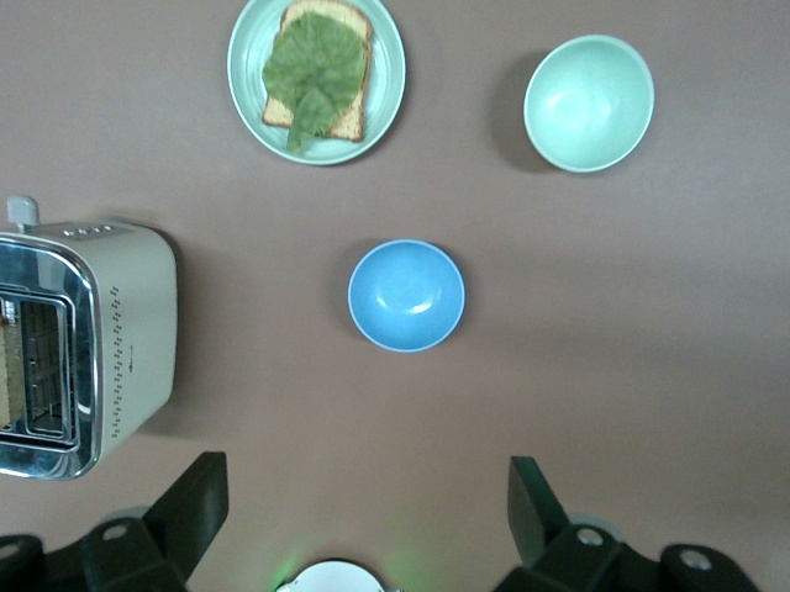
in-plane offset from the gripper axis to the blue bowl at (407, 295)	Right by 2.1cm / up by 3.1cm
gripper approach distance the blue bowl at (407, 295)	44.1cm
